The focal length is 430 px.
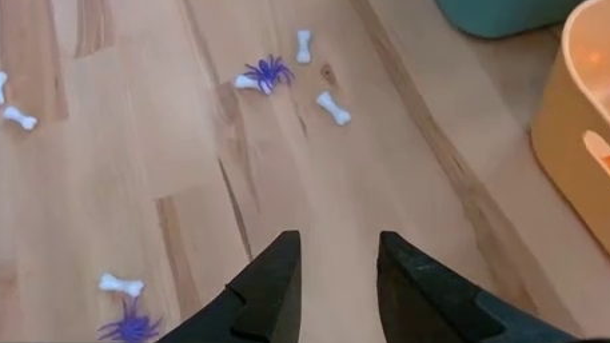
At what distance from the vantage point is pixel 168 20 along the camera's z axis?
1.034ft

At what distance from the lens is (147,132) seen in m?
0.279

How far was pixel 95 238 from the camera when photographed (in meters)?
0.253

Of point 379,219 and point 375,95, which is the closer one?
point 379,219

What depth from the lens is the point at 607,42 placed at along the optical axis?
22.2 centimetres

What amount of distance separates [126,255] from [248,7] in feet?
0.619

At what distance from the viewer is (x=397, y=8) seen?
299 mm

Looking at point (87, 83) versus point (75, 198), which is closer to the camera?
point (75, 198)

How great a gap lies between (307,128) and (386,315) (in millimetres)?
185

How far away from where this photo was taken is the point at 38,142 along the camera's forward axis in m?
0.284

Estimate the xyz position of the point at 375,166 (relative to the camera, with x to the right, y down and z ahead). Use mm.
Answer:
(41, -3, 255)

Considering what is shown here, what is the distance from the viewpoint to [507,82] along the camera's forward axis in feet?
0.881

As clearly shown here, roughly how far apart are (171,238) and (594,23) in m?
0.241

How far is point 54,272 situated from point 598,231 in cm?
29.5

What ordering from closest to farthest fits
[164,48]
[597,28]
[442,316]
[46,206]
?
[442,316] < [597,28] < [46,206] < [164,48]

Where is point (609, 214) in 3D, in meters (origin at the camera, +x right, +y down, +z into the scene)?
(0.140, 0.020, 0.199)

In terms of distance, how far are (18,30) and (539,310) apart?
1.291ft

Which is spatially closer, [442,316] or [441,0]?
[442,316]

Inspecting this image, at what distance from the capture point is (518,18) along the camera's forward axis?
25.3cm

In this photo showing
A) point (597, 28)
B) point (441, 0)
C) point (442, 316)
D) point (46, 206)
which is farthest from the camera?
point (441, 0)

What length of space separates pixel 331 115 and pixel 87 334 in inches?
7.33

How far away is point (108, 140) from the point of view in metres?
0.280

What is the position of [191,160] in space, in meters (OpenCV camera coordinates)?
(-0.070, -0.007, 0.268)
